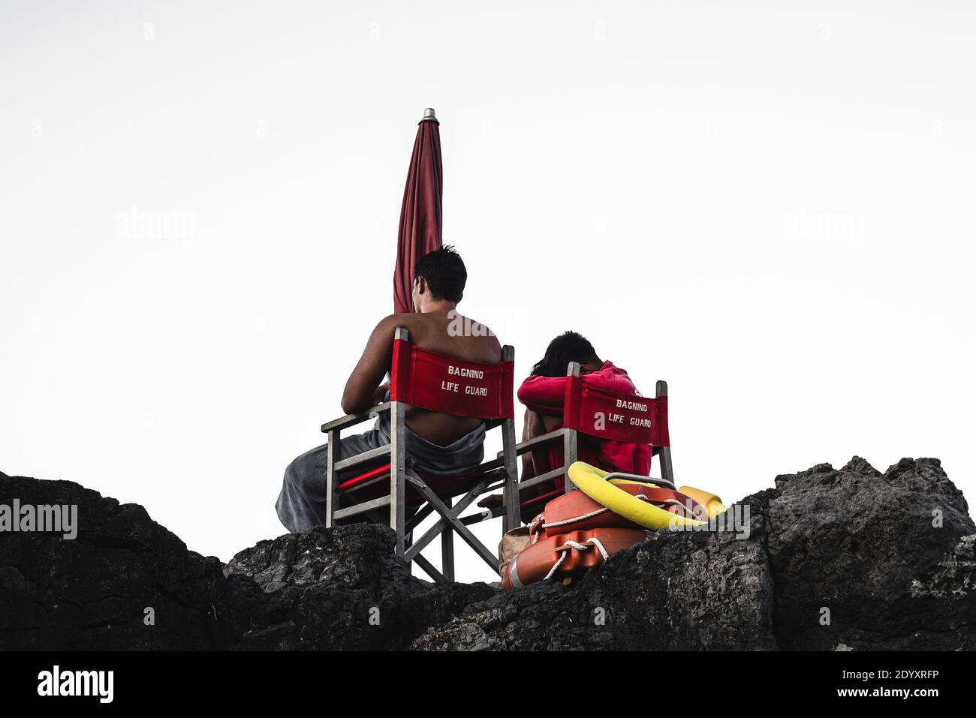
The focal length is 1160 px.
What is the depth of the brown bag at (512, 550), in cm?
412.9
